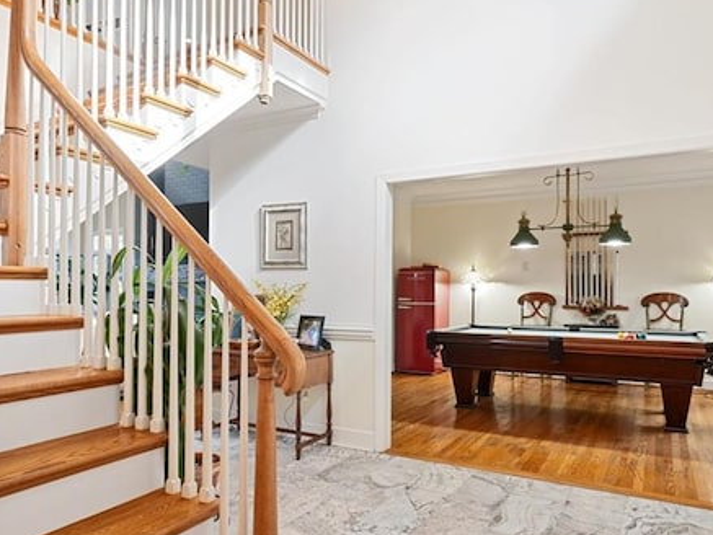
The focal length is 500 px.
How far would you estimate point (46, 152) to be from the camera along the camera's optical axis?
230cm

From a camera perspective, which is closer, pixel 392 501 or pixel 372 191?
pixel 392 501

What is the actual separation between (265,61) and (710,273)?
582 centimetres

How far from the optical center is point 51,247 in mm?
2031

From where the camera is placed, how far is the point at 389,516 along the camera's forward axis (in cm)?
265

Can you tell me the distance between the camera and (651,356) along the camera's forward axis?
4.04m

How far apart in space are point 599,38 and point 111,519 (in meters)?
3.66

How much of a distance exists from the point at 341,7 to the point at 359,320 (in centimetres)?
259

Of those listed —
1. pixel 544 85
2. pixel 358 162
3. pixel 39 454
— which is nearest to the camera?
pixel 39 454

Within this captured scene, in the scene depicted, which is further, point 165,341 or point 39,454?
point 165,341

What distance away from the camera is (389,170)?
3877 mm

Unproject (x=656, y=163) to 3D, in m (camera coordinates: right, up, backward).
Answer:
(3.33, 1.14, -5.59)

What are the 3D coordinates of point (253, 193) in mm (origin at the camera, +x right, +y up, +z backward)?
(-906, 651, -4500)

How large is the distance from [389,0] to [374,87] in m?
0.69

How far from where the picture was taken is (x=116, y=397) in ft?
6.10

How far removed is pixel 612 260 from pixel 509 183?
1714 mm

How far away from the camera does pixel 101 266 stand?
1849mm

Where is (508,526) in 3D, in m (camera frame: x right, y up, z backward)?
(0.78, -1.33, -2.53)

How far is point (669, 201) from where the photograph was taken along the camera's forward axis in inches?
252

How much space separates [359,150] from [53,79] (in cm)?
231

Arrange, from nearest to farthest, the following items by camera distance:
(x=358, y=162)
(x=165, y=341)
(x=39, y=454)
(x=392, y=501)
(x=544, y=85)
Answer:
(x=39, y=454), (x=165, y=341), (x=392, y=501), (x=544, y=85), (x=358, y=162)

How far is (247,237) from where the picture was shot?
179 inches

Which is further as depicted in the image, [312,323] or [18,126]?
[312,323]
